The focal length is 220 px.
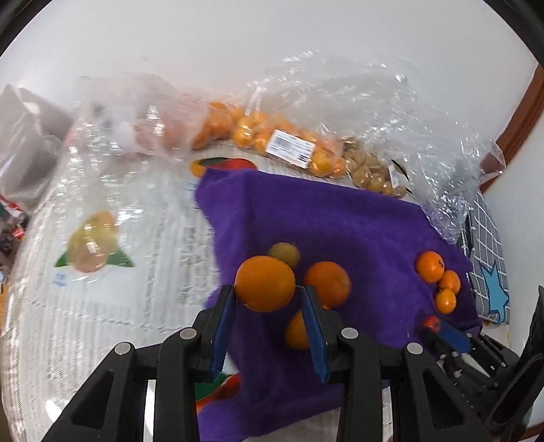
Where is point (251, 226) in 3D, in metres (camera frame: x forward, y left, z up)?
(0.193, 0.018, -0.005)

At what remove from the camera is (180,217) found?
20.6 centimetres

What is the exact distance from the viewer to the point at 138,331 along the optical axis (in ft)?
0.438

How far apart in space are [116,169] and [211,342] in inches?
7.51

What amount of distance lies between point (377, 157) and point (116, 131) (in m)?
0.341

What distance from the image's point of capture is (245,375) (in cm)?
11.3

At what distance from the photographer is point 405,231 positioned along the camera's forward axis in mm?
285

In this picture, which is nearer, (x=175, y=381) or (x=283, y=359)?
(x=175, y=381)

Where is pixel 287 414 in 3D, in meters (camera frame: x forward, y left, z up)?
(0.100, -0.011, -0.119)

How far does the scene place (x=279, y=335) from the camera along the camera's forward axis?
0.159m

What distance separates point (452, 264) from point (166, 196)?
1.306 feet

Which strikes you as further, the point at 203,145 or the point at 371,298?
the point at 203,145

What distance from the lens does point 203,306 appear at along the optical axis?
6.44 inches

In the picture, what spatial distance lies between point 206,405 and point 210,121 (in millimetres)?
314

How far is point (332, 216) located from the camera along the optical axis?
0.252 meters

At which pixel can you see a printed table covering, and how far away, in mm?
[101, 273], 148 mm

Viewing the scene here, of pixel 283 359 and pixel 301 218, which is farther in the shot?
pixel 301 218

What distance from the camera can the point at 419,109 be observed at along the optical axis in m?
0.259
